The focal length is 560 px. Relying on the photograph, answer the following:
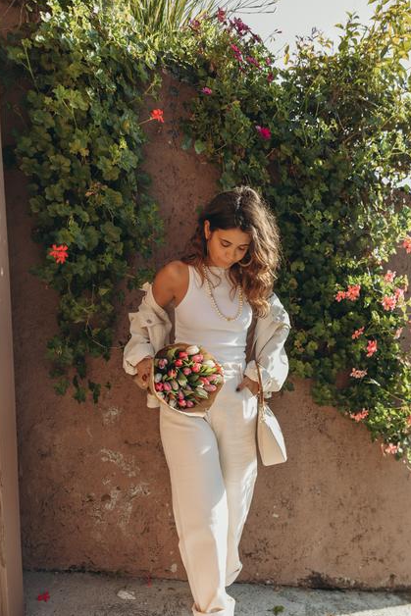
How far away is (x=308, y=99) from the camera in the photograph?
2910 mm

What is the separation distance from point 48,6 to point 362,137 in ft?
5.41

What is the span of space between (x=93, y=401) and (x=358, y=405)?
1397 millimetres

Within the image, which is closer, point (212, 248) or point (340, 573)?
point (212, 248)

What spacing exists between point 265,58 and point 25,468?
2.46 meters

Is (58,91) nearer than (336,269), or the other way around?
(58,91)

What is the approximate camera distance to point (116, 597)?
9.39 feet

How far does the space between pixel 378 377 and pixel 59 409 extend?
5.52 ft

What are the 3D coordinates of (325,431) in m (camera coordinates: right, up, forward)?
(0.66, -0.68, 3.12)

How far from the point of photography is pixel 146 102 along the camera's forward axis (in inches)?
111

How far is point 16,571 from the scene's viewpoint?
2.50 metres

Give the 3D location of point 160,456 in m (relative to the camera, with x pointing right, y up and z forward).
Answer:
(-0.24, -0.80, 3.00)

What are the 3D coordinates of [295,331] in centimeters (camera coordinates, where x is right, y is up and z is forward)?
(48, -12, 297)

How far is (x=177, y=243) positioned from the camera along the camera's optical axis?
2936mm

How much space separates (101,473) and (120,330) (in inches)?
30.6

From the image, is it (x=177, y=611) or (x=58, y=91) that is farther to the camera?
(x=177, y=611)

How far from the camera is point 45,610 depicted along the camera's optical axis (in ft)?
8.89

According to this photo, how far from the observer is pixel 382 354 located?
9.67ft

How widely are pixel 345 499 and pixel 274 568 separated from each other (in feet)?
1.82

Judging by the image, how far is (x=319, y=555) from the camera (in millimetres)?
3149

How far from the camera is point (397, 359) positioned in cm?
298
